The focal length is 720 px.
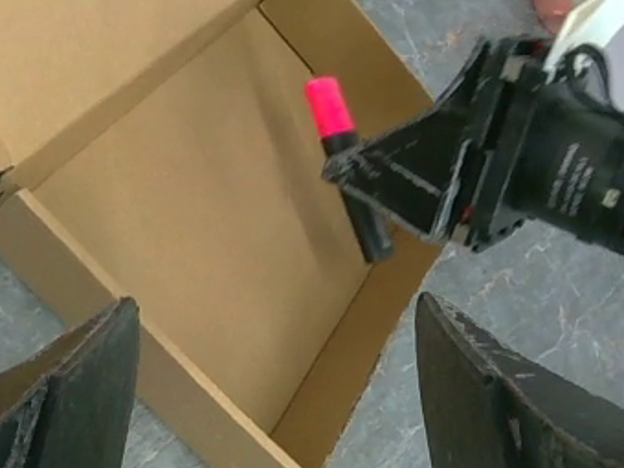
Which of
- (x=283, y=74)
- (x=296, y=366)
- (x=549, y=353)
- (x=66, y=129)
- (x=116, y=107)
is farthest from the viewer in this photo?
(x=549, y=353)

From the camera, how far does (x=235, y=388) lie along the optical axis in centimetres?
38.1

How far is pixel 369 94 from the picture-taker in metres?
0.48

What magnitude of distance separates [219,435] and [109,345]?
0.705 ft

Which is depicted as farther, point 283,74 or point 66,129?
point 283,74

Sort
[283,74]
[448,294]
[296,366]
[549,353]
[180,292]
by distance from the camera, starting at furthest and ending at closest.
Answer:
[549,353] → [448,294] → [283,74] → [296,366] → [180,292]

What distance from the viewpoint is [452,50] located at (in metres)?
0.63

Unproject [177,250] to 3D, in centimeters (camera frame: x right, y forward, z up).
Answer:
(-7.2, 38.2, -0.9)

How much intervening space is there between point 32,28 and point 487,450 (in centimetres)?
24.9

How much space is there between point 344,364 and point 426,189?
112mm

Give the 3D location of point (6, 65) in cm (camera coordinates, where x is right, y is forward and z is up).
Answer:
(-11.7, 26.8, 6.5)

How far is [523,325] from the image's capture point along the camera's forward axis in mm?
571

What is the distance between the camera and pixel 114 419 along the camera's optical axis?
0.413ft

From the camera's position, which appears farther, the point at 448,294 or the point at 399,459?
the point at 448,294

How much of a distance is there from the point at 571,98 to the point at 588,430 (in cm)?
25.6

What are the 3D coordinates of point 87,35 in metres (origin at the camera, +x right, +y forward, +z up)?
(-0.096, 0.300, 0.084)

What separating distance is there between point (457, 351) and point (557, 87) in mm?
225

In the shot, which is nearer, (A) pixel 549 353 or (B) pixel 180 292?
(B) pixel 180 292

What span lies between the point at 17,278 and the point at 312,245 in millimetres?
183

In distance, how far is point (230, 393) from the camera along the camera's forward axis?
378mm

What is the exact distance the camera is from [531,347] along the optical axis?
57.0cm

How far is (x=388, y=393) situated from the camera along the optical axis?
0.45 m

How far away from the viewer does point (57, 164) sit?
34.1 cm
